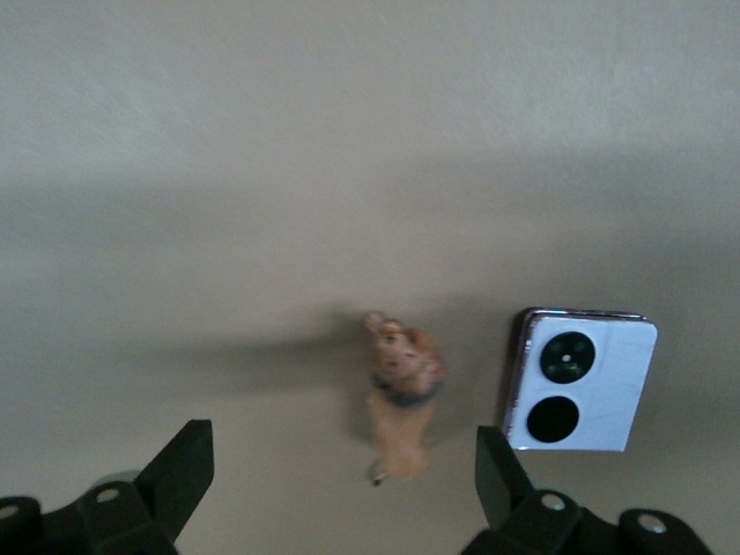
(1) Work out whether the reddish-brown lion statue at pixel [402, 398] or point [419, 179] is the more distant one. Format: JSON
Solution: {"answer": "point [419, 179]"}
(2) Quick sanity check: point [486, 385] more than 20 inches out from the camera? Format: JSON
Solution: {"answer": false}
(3) Where along the depth axis is point [648, 34], counting from the camera in inches? Format: JSON
Solution: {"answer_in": 8.5}
(4) How much distance separates the camera from point [394, 71] in inches? Format: JSON
Solution: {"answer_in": 8.4}
(5) Tell me how far into the scene point [186, 448] sits, measured from the camera. I need it in inches. Format: JSON
Solution: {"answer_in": 5.2}
(6) How far away from the viewer does point [361, 154] sit in inches? Format: JSON
Solution: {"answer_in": 8.8}
(7) please estimate depth for point [626, 127]
I need it in inches. Format: JSON
Solution: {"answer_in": 8.9}
(8) How far is point [186, 448] to the reddish-brown lion statue at pixel [402, 398] in inches? Format: JSON
Solution: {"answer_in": 3.6}
